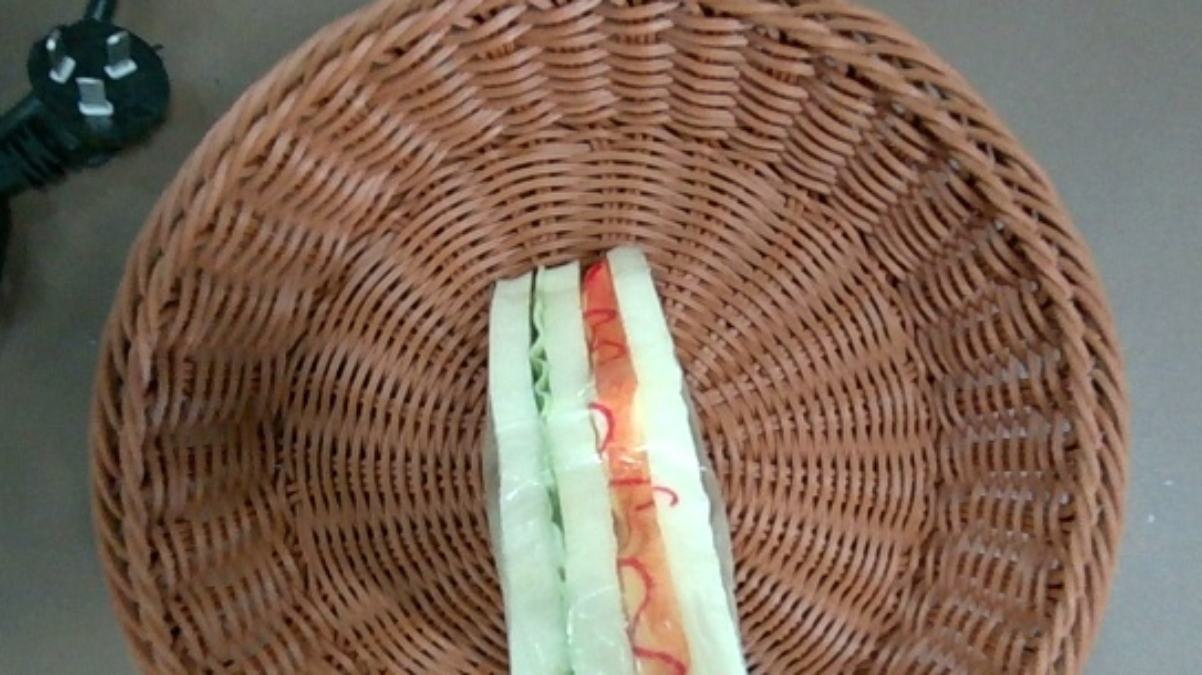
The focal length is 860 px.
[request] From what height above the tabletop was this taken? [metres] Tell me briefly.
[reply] The camera is 0.294 metres above the tabletop.
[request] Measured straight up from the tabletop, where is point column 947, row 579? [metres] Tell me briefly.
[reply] Point column 947, row 579 is 0.026 metres above the tabletop.
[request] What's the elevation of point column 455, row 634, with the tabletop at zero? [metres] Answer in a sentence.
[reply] Relative to the tabletop, the height of point column 455, row 634 is 0.015 metres.
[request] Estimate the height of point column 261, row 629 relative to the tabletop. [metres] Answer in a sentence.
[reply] Measured up from the tabletop, point column 261, row 629 is at 0.030 metres.
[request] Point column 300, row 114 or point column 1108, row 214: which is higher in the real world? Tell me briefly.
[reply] The one that's higher is point column 300, row 114.
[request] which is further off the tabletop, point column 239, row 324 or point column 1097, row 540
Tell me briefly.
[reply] The one that's higher is point column 1097, row 540.
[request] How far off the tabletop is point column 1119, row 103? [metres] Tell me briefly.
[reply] Point column 1119, row 103 is 0.000 metres above the tabletop.
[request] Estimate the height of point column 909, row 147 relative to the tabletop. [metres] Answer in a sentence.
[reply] Measured up from the tabletop, point column 909, row 147 is at 0.048 metres.
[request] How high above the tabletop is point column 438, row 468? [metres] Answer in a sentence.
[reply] Measured up from the tabletop, point column 438, row 468 is at 0.015 metres.
